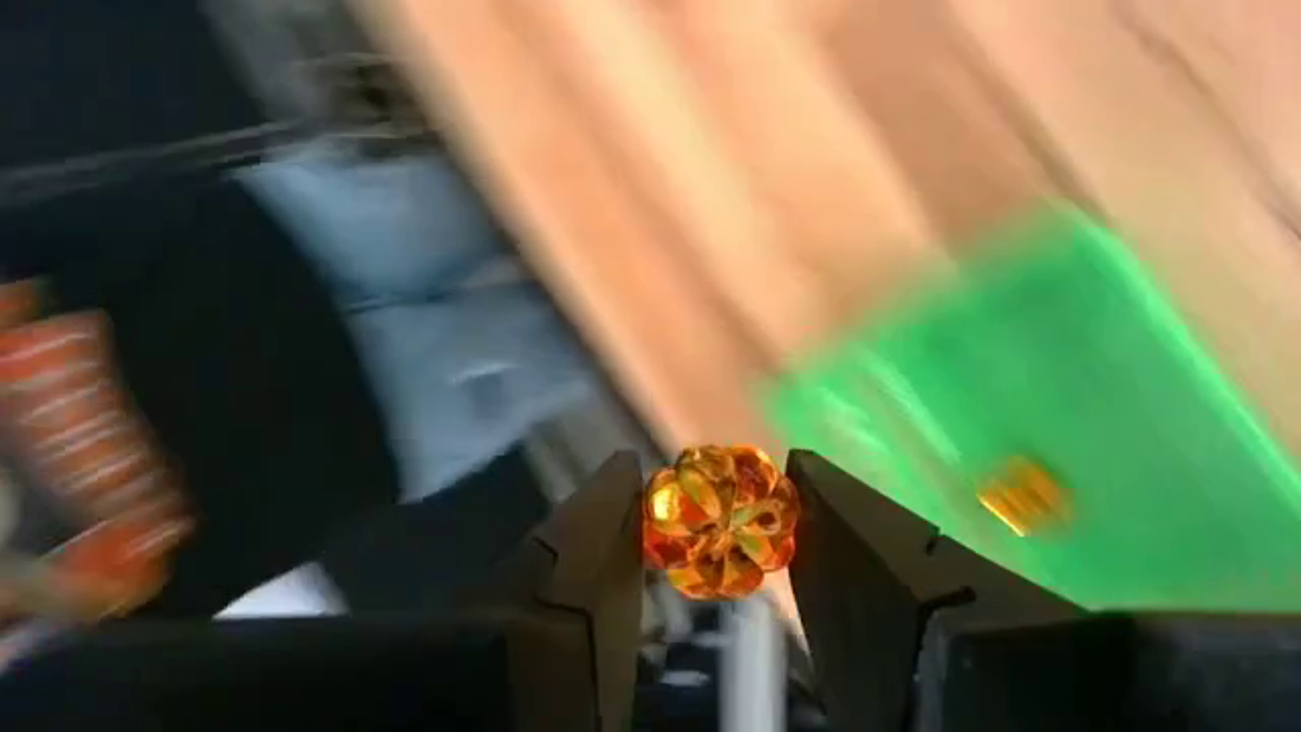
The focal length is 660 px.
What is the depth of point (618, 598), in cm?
7.1
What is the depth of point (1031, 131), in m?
0.187
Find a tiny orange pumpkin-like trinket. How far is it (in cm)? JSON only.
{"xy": [720, 501], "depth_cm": 9.2}
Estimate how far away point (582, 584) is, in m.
0.063
